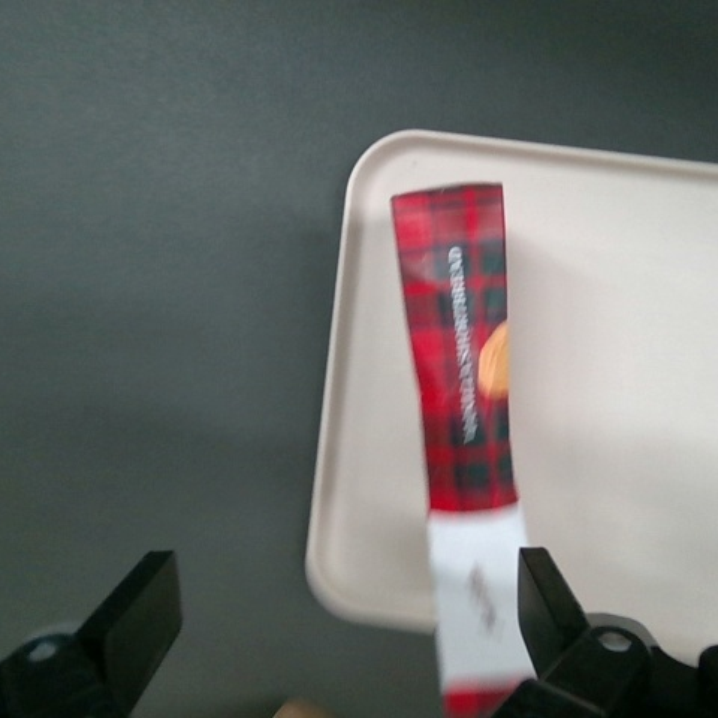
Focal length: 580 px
Seen from the wrist camera, the tray at pixel <687, 292> is offset from the fingertips by 17.2 cm to the right.
Looking through the camera, the tray at pixel <687, 292> is about 30.6 cm away.
